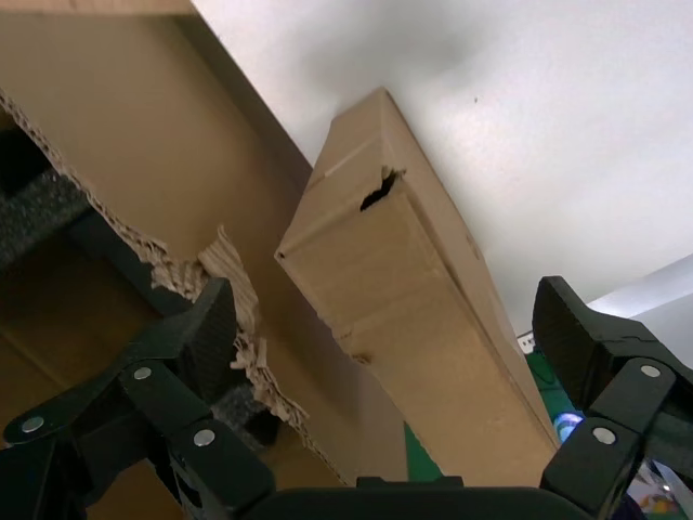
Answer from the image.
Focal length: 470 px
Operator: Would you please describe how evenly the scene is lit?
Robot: The lighting is uneven, with a bright pale surface at the upper right and dark shadows at the lower left.
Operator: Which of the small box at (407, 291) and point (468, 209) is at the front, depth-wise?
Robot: The small box at (407, 291)
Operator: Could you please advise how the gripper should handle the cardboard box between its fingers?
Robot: Grip it gently by its sides, please.
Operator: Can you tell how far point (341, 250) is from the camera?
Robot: 6.6 in
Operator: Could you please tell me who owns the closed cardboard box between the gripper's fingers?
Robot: I'm sorry, but the photo doesn't show who owns the box.
